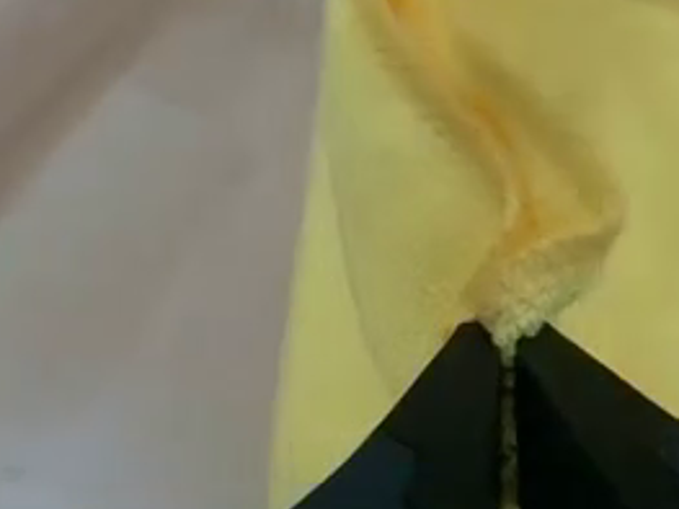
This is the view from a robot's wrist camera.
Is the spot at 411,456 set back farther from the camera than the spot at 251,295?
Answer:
no
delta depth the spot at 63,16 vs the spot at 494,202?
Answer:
110 millimeters
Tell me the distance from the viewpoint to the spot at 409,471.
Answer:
66 millimeters
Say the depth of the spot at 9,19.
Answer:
228 millimeters
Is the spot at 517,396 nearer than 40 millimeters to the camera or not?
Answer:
no
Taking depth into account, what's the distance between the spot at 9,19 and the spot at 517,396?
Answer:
192 millimeters
